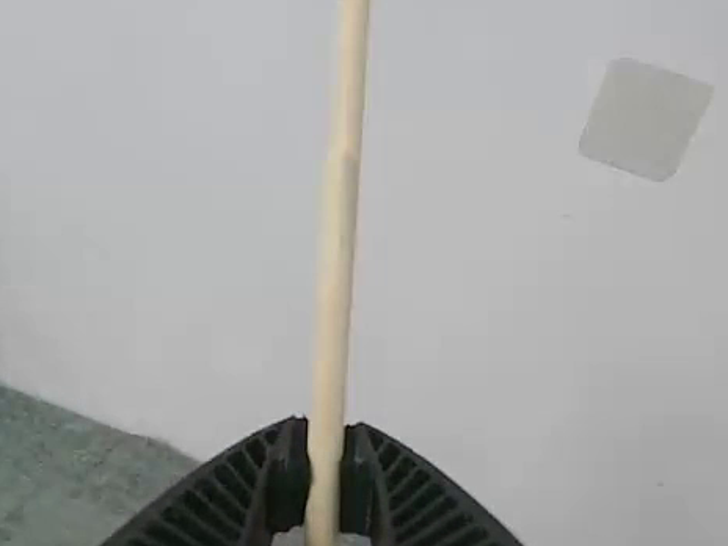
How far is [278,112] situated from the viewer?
49.0 centimetres

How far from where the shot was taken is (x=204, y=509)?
3.94 inches

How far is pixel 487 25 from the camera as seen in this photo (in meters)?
0.428

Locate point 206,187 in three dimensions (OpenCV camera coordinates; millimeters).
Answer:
(-116, -63, 529)

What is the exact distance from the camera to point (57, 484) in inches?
22.27

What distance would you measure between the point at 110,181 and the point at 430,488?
50.4cm

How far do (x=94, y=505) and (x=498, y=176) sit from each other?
15.55 inches

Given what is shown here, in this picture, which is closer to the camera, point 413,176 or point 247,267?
point 413,176

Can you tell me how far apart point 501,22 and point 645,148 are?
113 millimetres

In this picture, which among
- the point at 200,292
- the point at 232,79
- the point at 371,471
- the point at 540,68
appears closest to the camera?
the point at 371,471

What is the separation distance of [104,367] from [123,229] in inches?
5.31

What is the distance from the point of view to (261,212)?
1.709 feet

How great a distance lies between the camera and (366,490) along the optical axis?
0.385 feet

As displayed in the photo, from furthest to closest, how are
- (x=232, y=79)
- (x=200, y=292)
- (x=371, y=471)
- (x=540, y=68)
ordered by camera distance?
(x=200, y=292)
(x=232, y=79)
(x=540, y=68)
(x=371, y=471)

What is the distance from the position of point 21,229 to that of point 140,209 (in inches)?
4.78

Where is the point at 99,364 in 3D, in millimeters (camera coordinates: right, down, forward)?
(-232, 81, 623)

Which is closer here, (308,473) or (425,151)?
(308,473)

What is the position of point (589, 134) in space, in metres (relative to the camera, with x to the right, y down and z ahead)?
(0.135, -0.083, 0.428)

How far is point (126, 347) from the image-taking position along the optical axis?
1.990 ft

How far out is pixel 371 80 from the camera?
0.461 metres

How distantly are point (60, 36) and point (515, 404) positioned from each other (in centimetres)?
42.0

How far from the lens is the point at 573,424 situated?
0.490 m

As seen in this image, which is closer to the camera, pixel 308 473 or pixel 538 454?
pixel 308 473
